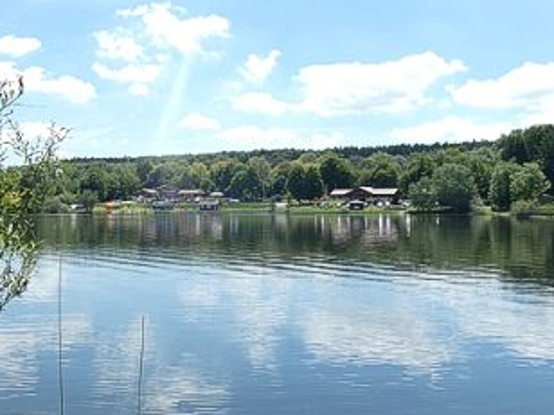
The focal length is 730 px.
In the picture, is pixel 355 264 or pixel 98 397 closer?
pixel 98 397

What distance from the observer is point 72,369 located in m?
19.9

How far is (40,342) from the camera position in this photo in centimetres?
2286

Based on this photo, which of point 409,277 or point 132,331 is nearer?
point 132,331

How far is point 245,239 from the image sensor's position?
245 ft

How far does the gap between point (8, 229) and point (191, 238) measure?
238 ft

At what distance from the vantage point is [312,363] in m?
21.8

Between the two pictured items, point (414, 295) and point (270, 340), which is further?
point (414, 295)

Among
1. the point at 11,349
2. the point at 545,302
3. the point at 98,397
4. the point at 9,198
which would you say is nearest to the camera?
the point at 9,198

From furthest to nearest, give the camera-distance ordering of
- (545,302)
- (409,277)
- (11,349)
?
(409,277)
(545,302)
(11,349)

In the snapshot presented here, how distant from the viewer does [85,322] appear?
2666cm

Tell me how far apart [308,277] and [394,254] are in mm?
17227

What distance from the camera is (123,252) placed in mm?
56472

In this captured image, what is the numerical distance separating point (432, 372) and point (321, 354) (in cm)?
343

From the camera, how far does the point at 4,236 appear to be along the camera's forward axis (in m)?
4.18

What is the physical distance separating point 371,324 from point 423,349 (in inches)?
156

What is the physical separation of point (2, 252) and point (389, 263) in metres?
47.3

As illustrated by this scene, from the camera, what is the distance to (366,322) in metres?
28.0

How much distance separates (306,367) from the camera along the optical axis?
21.4 metres

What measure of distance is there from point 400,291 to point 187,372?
18.0 meters

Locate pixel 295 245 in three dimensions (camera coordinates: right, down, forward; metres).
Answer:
(1.58, 3.40, 67.17)

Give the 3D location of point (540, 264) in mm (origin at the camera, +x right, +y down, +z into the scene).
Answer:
(16426, 3589, 49044)

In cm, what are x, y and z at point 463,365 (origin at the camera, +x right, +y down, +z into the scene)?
(526, 453, 2209)
